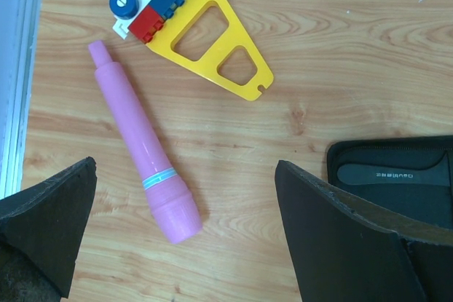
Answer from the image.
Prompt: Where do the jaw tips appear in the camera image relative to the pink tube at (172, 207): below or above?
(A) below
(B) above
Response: (B) above

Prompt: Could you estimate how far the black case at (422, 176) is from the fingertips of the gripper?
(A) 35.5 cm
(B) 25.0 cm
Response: (B) 25.0 cm

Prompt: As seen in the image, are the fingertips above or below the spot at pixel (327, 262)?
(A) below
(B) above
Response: (B) above

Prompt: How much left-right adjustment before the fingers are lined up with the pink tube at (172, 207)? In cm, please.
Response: Left: 1.4 cm.

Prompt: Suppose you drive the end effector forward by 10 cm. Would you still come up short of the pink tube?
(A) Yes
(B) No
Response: (B) No

